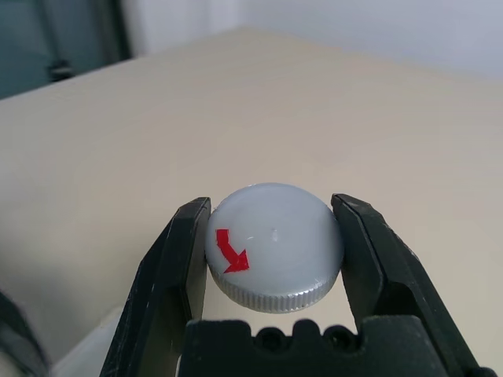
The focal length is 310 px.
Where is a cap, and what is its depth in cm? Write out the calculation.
Pixel: (275, 248)
Opposite edges: (205, 248), (343, 248)
Span in the image = 343 − 205 = 138 px
True span ≈ 4.8 cm
Depth = focal length × true span ÷ span in the image = 310 × 4.8 ÷ 138 = 10.8 cm
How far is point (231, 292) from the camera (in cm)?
9.9
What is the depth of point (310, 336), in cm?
6.1
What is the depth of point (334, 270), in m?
0.104
